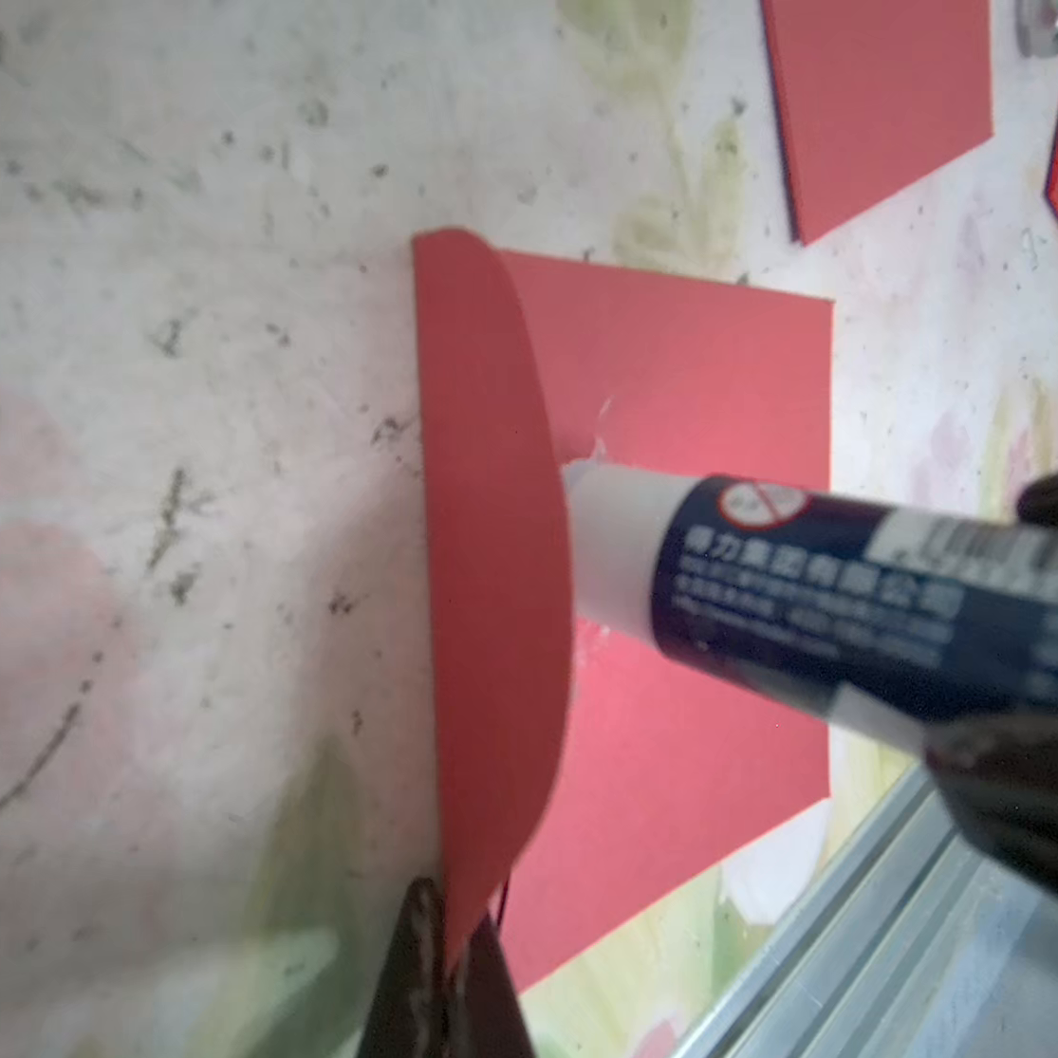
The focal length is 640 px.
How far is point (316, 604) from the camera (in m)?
0.083
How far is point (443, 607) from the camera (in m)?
0.089
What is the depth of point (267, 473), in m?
0.077
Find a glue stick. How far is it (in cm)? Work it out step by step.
Pixel: (896, 619)
Edges: (944, 722), (977, 520)
Size in the image = √((977 − 944)² + (722 − 520)²) = 205 px
True size ≈ 1.9 cm
Distance from the camera = focal length × true size / size in the image = 640 × 1.9 / 205 = 5.9 cm
